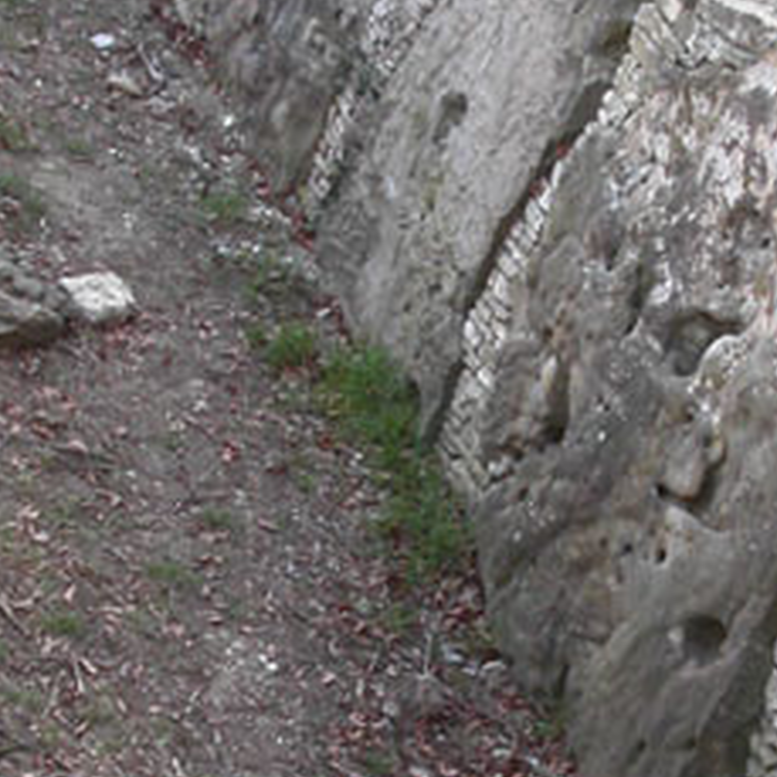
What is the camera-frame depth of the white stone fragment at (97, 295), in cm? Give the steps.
Edge pixels: (64, 299), (136, 300)
True span across the line of sight: about 28.8 cm
Span in pixels = sqrt((136 - 64)^2 + (300 - 299)^2) = 72 px
Focal length: about 2100 px
Distance from the camera = focal length * true span / span in pixels = 2100 * 28.8 / 72 = 840.0 cm
